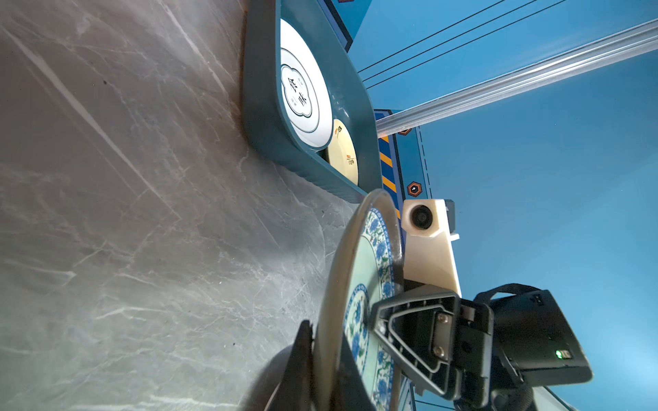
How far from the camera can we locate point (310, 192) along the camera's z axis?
37.7cm

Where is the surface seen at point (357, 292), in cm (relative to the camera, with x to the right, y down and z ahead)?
(2.2, 5.1, 13.7)

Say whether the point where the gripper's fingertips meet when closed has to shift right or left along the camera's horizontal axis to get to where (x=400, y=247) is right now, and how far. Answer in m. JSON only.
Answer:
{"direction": "right", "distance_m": 0.067}

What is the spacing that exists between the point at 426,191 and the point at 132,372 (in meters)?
0.74

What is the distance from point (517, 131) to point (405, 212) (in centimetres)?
63.3

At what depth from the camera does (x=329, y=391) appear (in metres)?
0.06

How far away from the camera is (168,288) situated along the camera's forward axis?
17.6cm

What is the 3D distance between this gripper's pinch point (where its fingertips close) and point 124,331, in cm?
14.1

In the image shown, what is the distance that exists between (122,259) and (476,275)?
76.2 cm

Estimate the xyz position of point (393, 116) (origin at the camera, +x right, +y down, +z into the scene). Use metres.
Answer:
(0.240, -0.262, 0.758)

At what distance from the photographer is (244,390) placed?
0.712 feet

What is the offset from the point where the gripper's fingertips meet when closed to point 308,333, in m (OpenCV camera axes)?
(-0.004, -0.007, -0.013)

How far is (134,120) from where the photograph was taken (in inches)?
6.85

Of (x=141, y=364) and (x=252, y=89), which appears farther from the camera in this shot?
(x=252, y=89)

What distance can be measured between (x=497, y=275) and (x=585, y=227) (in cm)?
21.3

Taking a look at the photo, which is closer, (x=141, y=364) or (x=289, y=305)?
(x=141, y=364)

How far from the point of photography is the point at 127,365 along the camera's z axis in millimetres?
148

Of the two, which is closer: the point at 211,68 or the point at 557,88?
the point at 211,68

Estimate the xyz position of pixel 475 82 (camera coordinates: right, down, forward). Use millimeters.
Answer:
(431, -309, 638)

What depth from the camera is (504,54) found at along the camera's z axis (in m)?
0.54

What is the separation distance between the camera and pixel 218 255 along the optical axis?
8.49 inches

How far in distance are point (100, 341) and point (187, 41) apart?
0.791 feet

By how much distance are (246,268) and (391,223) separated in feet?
0.52

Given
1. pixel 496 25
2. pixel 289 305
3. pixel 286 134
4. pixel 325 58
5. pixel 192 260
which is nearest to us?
pixel 192 260

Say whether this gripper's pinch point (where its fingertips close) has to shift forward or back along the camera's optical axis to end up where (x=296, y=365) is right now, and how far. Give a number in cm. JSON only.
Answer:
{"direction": "back", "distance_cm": 2.7}

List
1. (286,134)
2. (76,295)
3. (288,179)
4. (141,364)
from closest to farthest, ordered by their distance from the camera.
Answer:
(76,295), (141,364), (286,134), (288,179)

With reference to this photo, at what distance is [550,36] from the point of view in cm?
50.6
